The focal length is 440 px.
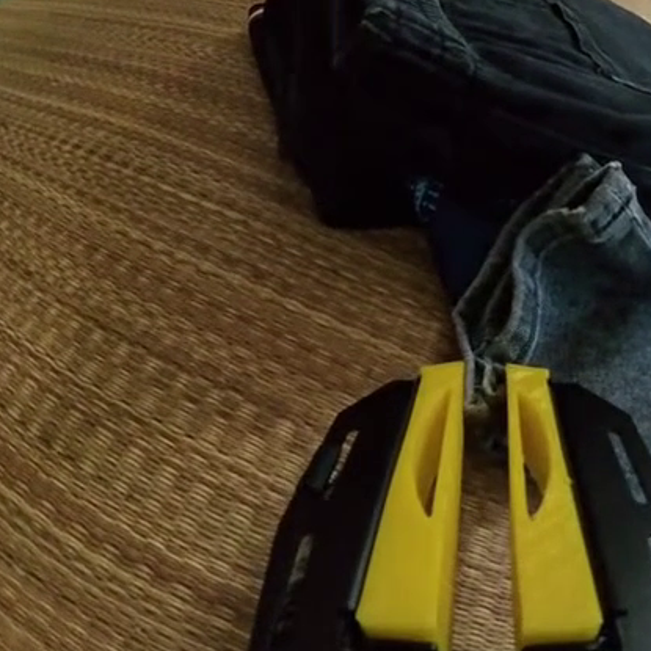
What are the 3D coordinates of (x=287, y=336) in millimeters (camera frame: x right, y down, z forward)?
(-23, 6, 273)

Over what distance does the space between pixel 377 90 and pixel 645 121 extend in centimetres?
19.5

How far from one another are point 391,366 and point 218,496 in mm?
122

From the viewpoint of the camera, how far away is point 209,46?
46.5cm

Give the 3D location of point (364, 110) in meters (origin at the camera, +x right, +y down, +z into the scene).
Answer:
(0.016, -0.127, 0.251)

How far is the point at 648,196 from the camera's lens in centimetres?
25.7

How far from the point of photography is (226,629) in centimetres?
18.7

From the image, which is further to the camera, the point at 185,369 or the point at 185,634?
the point at 185,369

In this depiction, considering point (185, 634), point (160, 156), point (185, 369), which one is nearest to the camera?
point (185, 634)

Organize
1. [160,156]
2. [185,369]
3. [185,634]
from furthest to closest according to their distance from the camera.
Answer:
[160,156] > [185,369] > [185,634]

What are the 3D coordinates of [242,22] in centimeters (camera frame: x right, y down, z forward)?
(-13.3, -37.0, 50.2)

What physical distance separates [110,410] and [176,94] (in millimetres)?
311

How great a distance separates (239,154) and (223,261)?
11.2 cm

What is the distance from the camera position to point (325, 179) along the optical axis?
1.006 feet

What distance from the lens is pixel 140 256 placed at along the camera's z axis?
0.997ft

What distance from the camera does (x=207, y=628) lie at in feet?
0.612

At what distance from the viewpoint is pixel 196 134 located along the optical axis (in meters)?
0.375

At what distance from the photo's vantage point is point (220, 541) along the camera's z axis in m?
0.209

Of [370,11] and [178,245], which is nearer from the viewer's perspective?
[370,11]

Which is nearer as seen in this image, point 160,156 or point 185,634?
point 185,634

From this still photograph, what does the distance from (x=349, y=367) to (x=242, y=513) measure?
101 mm

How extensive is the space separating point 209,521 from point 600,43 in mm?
494

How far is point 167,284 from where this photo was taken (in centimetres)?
29.1
